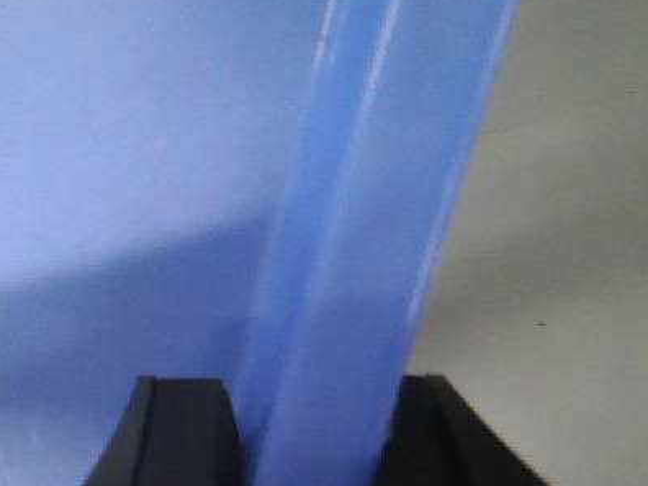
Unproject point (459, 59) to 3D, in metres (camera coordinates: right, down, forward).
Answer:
(0.017, -0.023, 0.101)

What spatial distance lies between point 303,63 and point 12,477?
0.098 meters

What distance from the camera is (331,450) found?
0.314 ft

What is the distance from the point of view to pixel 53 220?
15.2 centimetres

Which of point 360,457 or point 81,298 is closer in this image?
point 360,457

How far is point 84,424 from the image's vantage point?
0.157m

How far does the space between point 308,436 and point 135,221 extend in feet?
0.237

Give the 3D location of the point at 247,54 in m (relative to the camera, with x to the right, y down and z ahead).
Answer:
(-0.015, -0.037, 0.156)

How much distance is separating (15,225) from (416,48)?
0.291ft

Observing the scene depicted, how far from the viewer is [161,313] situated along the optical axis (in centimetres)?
15.5

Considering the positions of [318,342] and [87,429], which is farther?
[87,429]

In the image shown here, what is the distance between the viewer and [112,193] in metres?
0.153

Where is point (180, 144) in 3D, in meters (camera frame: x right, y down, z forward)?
(-0.028, -0.019, 0.155)

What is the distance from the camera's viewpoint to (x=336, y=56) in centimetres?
14.9

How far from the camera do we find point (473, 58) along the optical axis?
3.99 inches

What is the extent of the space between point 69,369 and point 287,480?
0.072m

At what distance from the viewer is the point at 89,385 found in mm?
156

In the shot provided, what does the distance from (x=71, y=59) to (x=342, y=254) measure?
80 mm

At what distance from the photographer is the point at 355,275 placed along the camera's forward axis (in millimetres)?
103

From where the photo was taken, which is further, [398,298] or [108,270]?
[108,270]
